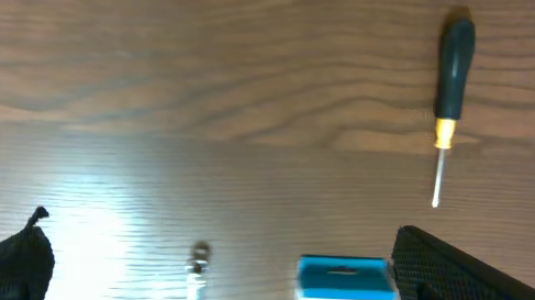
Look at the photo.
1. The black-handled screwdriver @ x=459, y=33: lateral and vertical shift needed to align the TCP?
Relative to where the gripper currently aims, the black-handled screwdriver @ x=459, y=33 lies 17.8 cm right and 2.5 cm up.
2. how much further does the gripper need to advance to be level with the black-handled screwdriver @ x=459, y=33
The fingertips would come level with the black-handled screwdriver @ x=459, y=33 after a forward move of 19.6 cm.
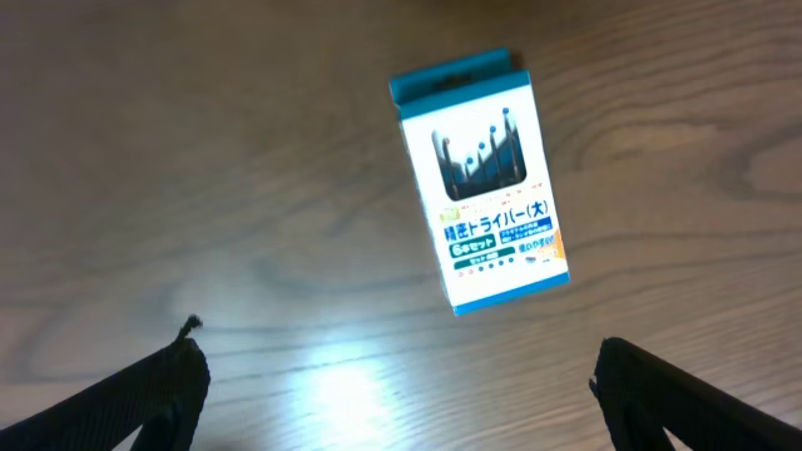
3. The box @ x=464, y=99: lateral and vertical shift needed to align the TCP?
Relative to where the gripper currently aims, the box @ x=464, y=99 lies 3.6 cm right and 4.0 cm up.
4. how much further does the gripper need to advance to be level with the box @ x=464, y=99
The fingertips would come level with the box @ x=464, y=99 after a forward move of 16.4 cm.
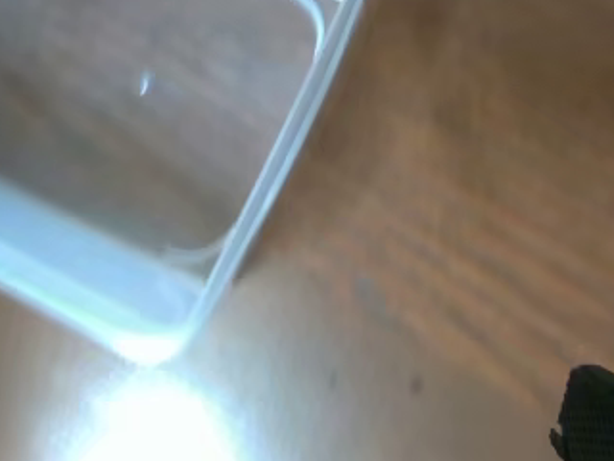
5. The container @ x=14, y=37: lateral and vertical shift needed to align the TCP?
Relative to where the gripper currently aims, the container @ x=14, y=37 lies 13.3 cm left and 0.8 cm up.
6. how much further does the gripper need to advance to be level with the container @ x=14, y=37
The fingertips would come level with the container @ x=14, y=37 after a forward move of 26.6 cm.
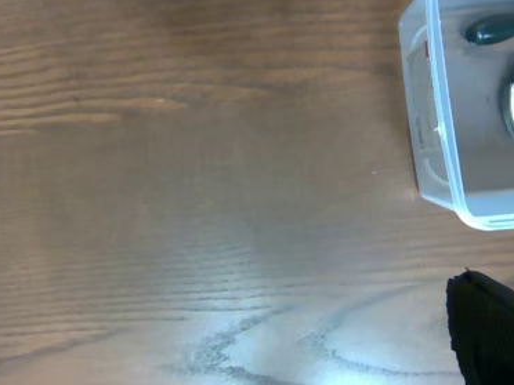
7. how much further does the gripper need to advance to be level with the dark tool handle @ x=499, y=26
The fingertips would come level with the dark tool handle @ x=499, y=26 after a forward move of 30.4 cm.
